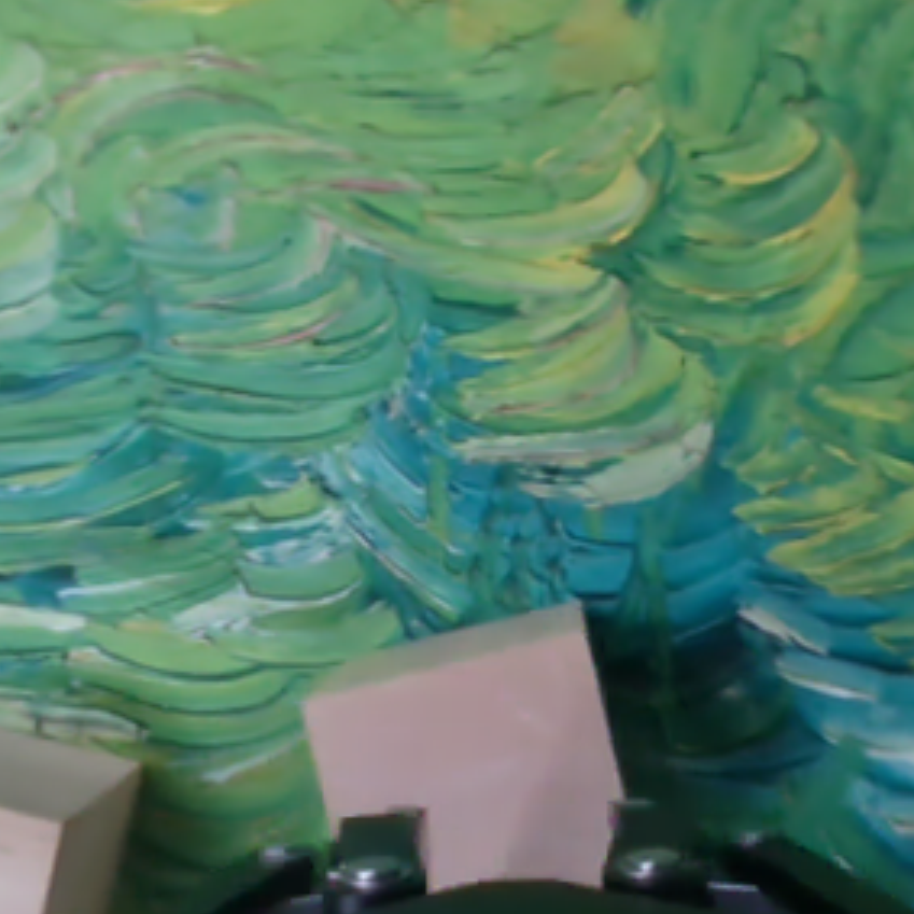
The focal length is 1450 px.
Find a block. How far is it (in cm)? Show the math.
Pixel: (453, 721)
Endpoints: (327, 802), (607, 738)
Size in pixels = sqrt((607 - 327)^2 + (802 - 738)^2) = 287 px
Actual size ≈ 5.7 cm
Depth = focal length * actual size / size in pixels = 1450 * 5.7 / 287 = 28.8 cm
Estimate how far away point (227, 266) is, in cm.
34.9
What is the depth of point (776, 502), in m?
0.347
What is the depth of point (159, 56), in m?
0.350
